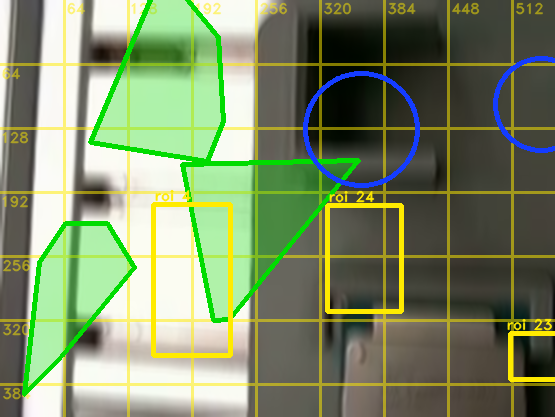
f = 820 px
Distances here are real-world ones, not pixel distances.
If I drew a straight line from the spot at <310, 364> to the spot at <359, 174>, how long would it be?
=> ~5.5 centimeters
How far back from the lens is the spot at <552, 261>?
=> ~19.7 centimeters
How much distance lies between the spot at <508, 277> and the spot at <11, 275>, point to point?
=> ~13.5 centimeters
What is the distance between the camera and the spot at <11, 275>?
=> ~23.2 centimeters
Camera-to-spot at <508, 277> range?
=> ~19.9 centimeters
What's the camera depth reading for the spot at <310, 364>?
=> ~20.7 centimeters
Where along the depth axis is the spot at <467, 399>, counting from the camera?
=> ~18.7 centimeters
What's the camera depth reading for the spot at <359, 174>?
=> ~18.0 centimeters
